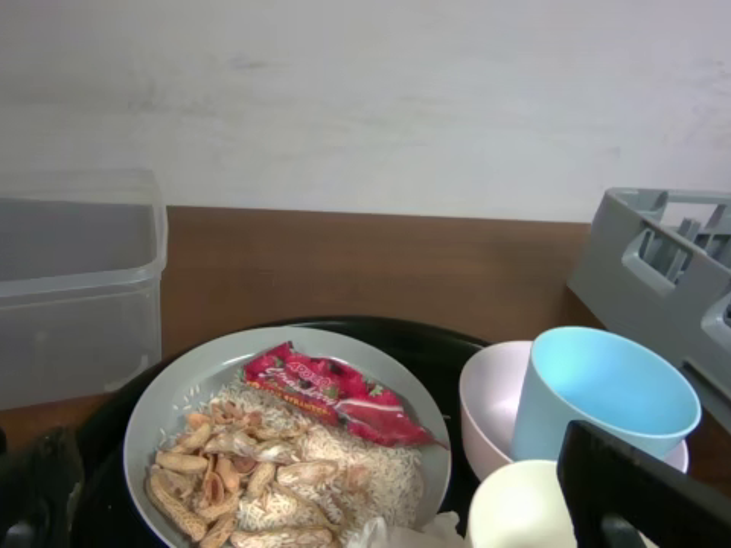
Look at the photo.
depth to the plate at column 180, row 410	30.5 centimetres.
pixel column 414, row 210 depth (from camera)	63.9 centimetres.
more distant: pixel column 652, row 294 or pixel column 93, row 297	Pixel column 652, row 294.
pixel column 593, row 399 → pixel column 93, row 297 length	29.2 centimetres.
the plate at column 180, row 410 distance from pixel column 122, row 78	38.6 centimetres.
